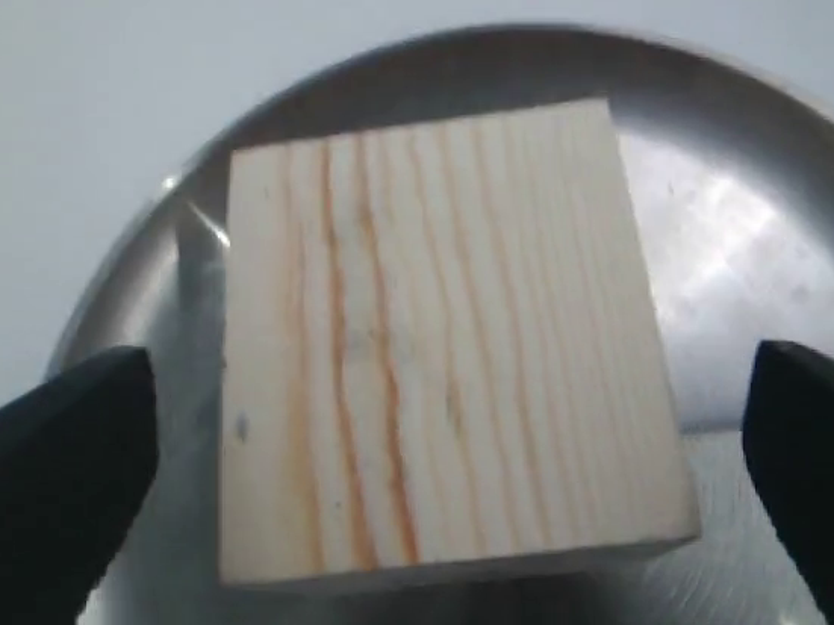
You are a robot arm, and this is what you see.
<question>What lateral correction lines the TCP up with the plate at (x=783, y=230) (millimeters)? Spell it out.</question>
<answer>right ninety-six millimetres</answer>
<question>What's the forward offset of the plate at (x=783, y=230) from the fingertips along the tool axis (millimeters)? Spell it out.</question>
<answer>one hundred two millimetres</answer>
